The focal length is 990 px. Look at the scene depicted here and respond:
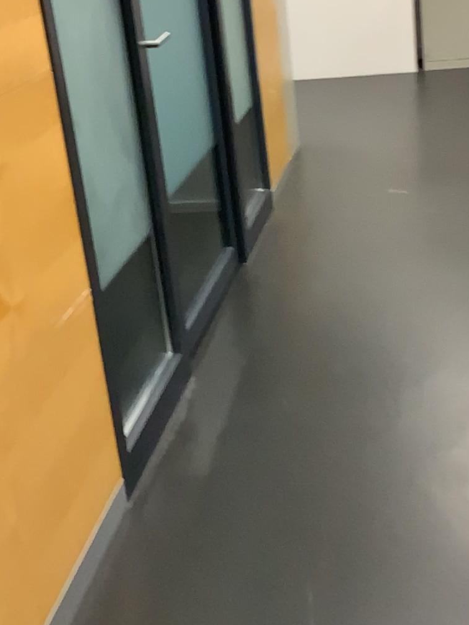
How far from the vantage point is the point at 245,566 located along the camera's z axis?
88.1 inches

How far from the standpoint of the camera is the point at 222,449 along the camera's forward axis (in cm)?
268

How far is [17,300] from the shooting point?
1.91 metres

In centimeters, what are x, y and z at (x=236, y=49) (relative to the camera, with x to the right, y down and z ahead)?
(1, -110, 407)

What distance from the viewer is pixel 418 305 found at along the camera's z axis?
3335mm

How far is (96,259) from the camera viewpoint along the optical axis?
7.61ft

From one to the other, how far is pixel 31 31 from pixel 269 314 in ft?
5.36

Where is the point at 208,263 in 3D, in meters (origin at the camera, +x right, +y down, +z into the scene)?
(-0.09, -0.17, 3.45)

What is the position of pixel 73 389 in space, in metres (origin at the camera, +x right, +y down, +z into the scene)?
(-0.35, 0.16, 2.21)

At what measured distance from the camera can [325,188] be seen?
4570 millimetres

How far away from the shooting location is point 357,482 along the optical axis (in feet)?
8.10

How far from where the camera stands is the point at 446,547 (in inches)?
86.8

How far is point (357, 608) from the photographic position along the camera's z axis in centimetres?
207
